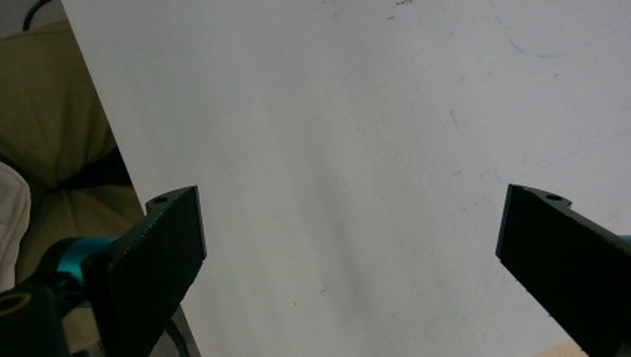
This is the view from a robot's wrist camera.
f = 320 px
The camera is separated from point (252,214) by 23.5 cm.
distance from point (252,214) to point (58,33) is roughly 35.7 cm
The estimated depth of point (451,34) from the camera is 24.3 cm.
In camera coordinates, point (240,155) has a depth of 23.7 cm.
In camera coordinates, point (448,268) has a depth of 23.3 cm.
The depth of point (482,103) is 24.0 cm.
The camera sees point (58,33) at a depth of 38.1 cm.
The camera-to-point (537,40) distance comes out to 24.3 cm.
